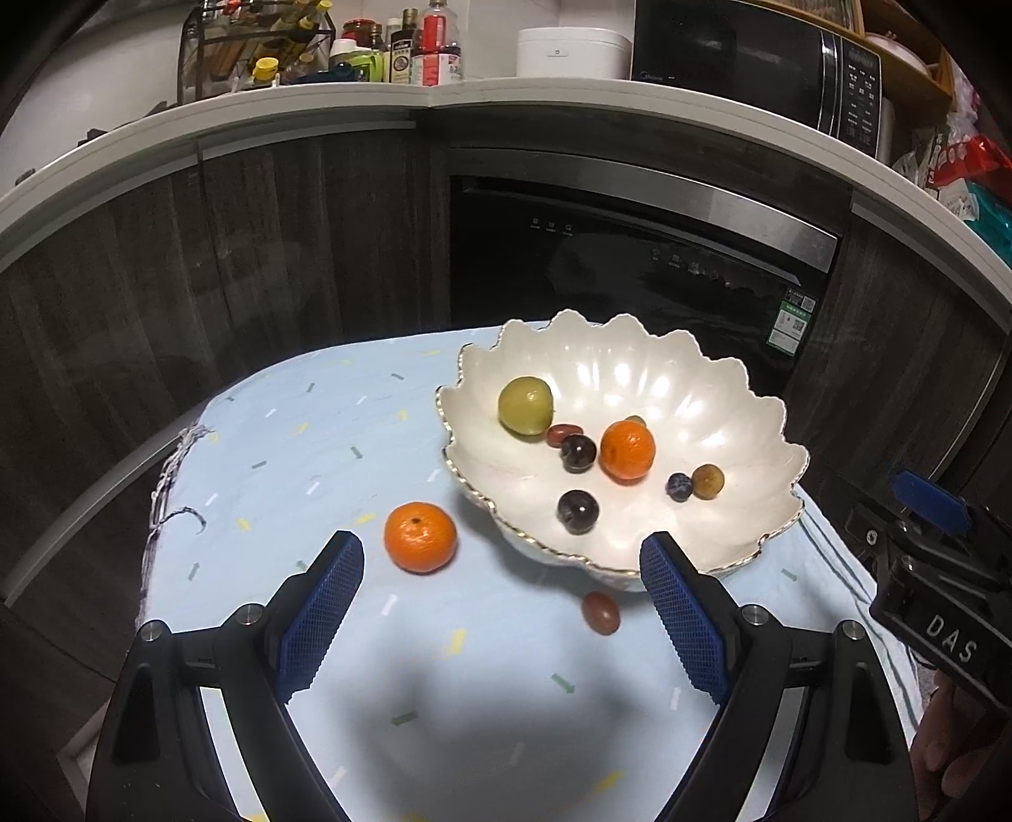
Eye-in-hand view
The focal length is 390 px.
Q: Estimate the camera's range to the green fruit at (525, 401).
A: 30 centimeters.
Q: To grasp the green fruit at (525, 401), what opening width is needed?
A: 4 centimeters.
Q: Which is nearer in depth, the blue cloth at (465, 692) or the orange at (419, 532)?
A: The blue cloth.
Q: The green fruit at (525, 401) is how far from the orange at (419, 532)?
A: 13 centimeters.
